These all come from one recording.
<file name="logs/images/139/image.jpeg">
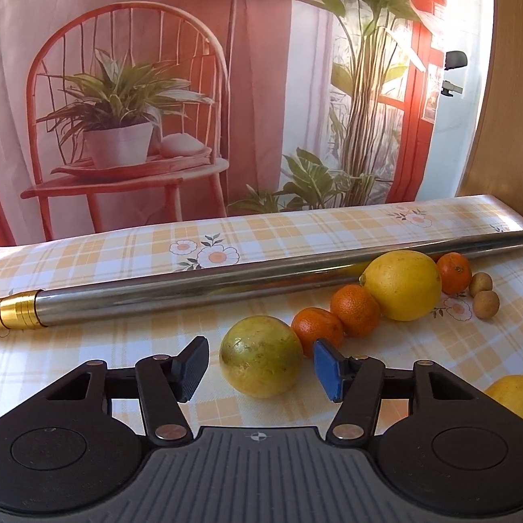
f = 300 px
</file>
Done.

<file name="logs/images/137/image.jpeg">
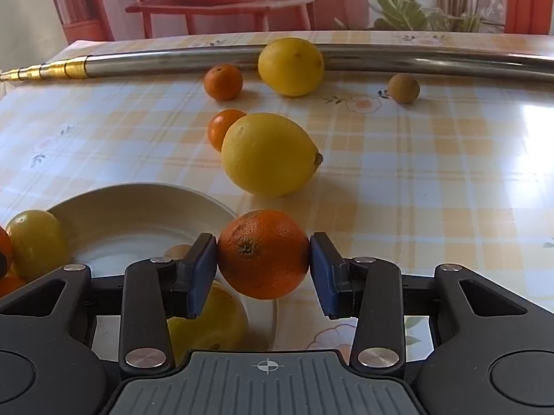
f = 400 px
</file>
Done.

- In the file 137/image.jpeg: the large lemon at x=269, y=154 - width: 61 mm
